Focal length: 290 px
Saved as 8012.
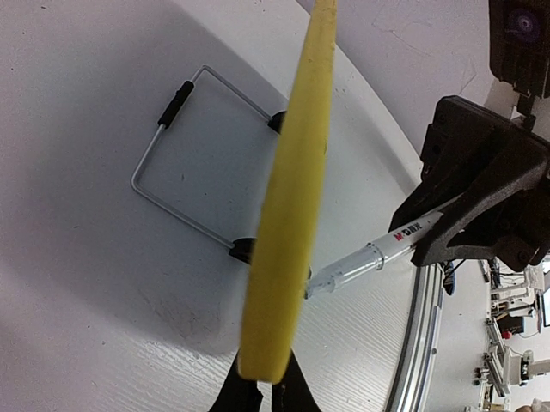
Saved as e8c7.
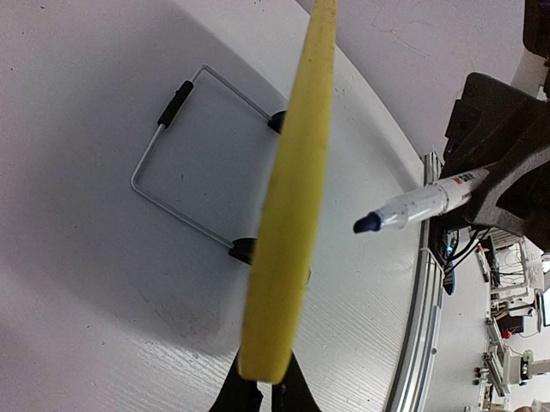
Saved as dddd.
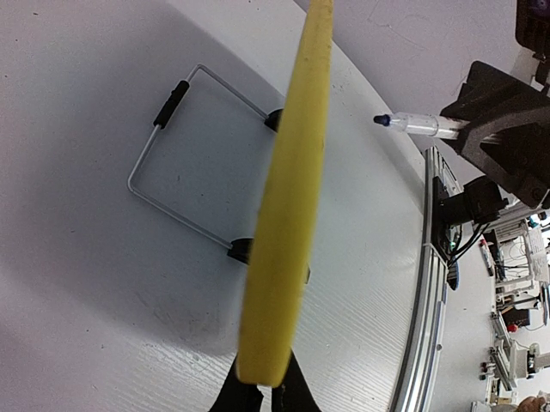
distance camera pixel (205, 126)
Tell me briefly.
The depth is 27.1 centimetres.

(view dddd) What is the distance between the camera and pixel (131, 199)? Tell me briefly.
Roughly 20.5 centimetres.

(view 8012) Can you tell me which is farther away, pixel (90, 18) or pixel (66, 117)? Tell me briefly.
pixel (90, 18)

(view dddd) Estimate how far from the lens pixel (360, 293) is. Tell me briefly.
Somewhere near 32.6 centimetres.

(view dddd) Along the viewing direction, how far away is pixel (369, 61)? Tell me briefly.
Looks like 56.9 centimetres.

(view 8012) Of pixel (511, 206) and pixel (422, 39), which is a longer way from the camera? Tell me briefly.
pixel (422, 39)

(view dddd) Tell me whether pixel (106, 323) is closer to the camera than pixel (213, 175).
Yep.

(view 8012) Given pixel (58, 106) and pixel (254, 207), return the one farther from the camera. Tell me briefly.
Pixel (254, 207) is further.

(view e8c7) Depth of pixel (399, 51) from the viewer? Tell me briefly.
I'd estimate 52.4 centimetres.

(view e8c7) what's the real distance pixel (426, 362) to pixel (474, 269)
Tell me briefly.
approx 47.3 centimetres

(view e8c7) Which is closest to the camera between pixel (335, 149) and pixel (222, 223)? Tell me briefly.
Pretty sure it's pixel (222, 223).

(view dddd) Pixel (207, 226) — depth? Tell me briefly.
About 23.9 centimetres.

